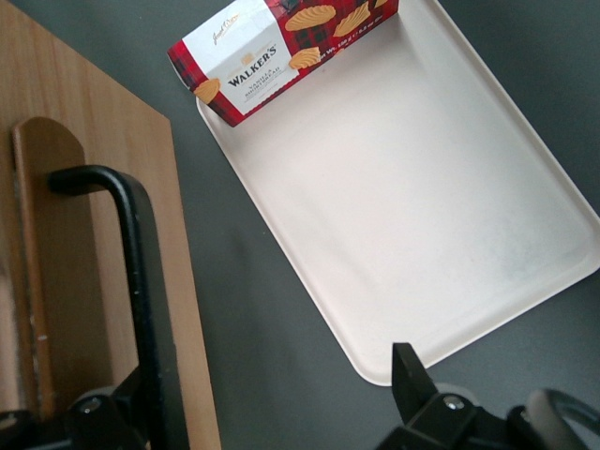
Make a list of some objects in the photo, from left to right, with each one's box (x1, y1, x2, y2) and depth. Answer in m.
- wooden cabinet door: [0, 0, 220, 450], 0.154 m
- red cookie box: [168, 0, 398, 127], 0.307 m
- white plastic tray: [200, 0, 600, 384], 0.366 m

